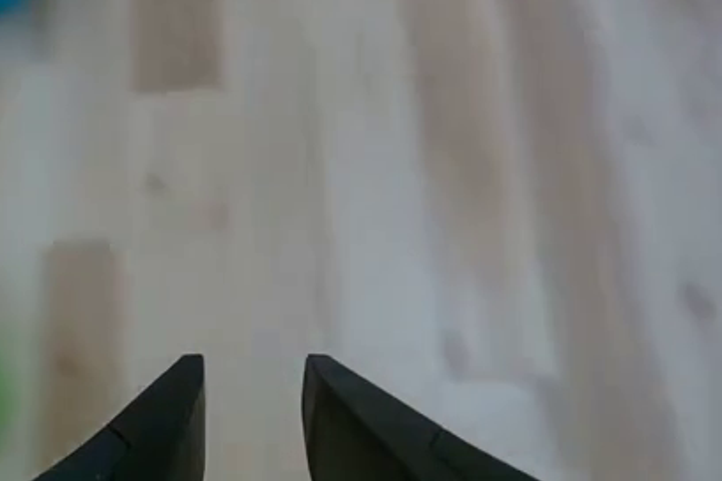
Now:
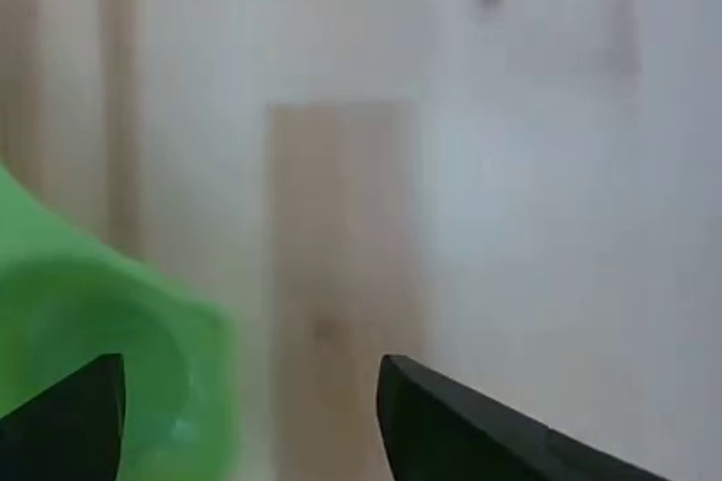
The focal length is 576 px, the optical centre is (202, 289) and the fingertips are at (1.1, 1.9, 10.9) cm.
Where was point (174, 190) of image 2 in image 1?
out of view
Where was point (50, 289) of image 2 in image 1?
out of view
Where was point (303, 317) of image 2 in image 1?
[53, 358]
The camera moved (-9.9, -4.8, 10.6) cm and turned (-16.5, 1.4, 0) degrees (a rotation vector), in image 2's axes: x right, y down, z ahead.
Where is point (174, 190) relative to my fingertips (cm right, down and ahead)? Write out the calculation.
In image 1: out of view, so can't triangulate
Estimated depth ≈ 15.2 cm
Right of the camera = (x - centre x) × depth / focal length = (174 - 202) × 15.2 / 576 = -0.7 cm
Down from the camera = (y - centre y) × depth / focal length = (190 - 289) × 15.2 / 576 = -2.6 cm
From the fingertips = (right, down, depth) - fingertips = (-0.7, -2.6, 15.2) - (1.1, 1.9, 10.9) = (-1.8, -4.5, 4.3) cm
If I closed now, would that point be between the fingertips? no
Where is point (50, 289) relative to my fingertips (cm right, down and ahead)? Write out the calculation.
In image 1: out of view, so can't triangulate
Estimated depth ≈ 13.3 cm
Right of the camera = (x - centre x) × depth / focal length = (50 - 202) × 13.3 / 576 = -3.5 cm
Down from the camera = (y - centre y) × depth / focal length = (289 - 289) × 13.3 / 576 = 0.0 cm
From the fingertips = (right, down, depth) - fingertips = (-3.5, 0.0, 13.3) - (1.1, 1.9, 10.9) = (-4.6, -1.9, 2.4) cm
If I closed now, would that point be between the fingertips? no
